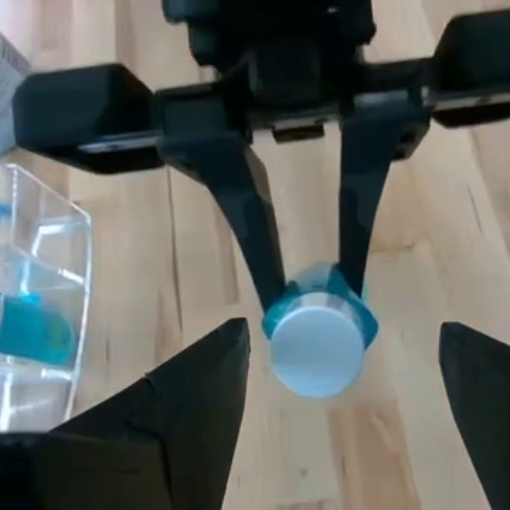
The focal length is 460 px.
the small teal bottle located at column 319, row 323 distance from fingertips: 0.8 cm
